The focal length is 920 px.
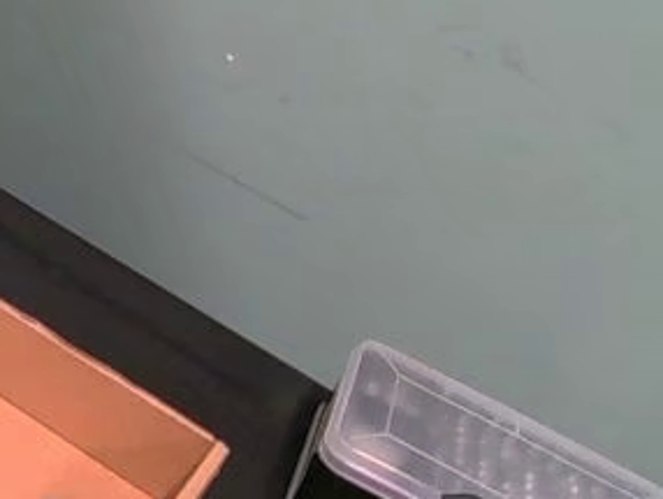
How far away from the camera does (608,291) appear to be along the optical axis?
696 millimetres

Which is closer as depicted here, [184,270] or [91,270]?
[91,270]

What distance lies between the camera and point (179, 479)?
0.35 metres

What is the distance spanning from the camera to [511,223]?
69.9 centimetres

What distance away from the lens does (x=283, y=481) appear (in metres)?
0.40

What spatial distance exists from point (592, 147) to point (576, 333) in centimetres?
14.2

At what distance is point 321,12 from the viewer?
2.238ft

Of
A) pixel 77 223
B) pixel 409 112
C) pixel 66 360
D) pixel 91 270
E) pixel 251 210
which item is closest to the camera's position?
pixel 66 360

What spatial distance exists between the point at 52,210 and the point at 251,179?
20.3cm

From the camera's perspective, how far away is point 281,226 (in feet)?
2.47

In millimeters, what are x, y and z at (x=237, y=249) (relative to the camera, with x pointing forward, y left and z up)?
(772, 80, 0)

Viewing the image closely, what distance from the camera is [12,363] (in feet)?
1.14

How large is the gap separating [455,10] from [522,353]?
26.5 centimetres

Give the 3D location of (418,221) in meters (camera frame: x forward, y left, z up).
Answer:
(0.718, -0.064, 0.022)

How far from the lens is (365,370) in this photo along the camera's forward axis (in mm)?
405

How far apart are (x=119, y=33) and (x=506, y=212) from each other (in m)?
0.34

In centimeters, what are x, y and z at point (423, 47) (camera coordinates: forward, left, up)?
(67.0, -6.4, 14.5)

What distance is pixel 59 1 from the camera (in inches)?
29.06

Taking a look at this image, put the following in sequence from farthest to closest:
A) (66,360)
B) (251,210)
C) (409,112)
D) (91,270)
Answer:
(251,210) > (409,112) > (91,270) > (66,360)

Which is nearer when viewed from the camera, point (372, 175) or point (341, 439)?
point (341, 439)

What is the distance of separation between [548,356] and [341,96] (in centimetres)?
25.1

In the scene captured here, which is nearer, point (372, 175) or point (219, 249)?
point (372, 175)
